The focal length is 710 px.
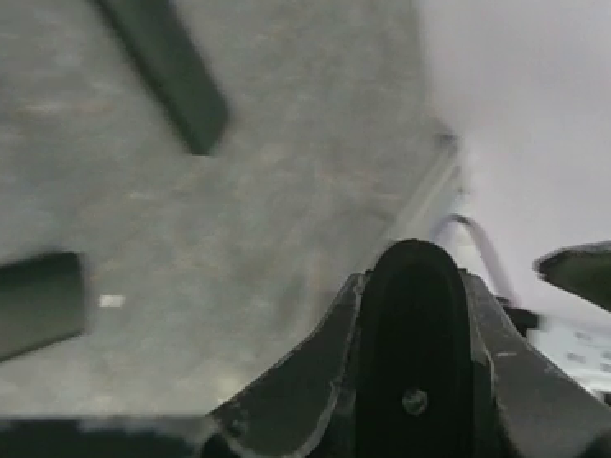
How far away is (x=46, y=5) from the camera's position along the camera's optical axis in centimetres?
32.7

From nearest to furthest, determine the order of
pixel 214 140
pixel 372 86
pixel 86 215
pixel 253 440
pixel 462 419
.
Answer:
pixel 253 440
pixel 462 419
pixel 86 215
pixel 214 140
pixel 372 86

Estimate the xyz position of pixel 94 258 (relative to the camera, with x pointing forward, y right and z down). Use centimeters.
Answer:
(36.7, -10.0, 1.4)

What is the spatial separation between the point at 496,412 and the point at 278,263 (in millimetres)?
438

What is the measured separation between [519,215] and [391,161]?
0.261 m

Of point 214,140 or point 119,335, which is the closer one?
point 119,335

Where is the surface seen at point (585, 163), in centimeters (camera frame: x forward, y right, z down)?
(77.4, 32.2, -7.5)

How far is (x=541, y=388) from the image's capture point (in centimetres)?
8.5

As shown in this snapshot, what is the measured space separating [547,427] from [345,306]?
0.179 feet

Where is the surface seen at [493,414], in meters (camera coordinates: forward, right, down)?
(0.077, 0.021, 0.021)

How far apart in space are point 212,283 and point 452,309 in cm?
35.4

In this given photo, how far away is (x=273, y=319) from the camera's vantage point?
20.26 inches

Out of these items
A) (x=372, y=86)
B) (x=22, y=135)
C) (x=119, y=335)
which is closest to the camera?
(x=22, y=135)

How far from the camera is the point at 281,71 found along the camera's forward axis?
49.6cm

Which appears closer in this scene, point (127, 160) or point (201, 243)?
point (127, 160)

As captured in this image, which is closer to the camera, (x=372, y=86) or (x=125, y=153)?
(x=125, y=153)

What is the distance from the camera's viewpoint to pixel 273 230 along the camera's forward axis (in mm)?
504

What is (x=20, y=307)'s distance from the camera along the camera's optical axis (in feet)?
1.063

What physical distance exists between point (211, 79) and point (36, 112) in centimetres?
11.0

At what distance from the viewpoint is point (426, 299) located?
0.107 metres

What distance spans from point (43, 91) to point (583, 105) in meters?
0.589

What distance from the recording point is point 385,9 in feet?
2.076

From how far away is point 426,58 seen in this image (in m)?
0.797
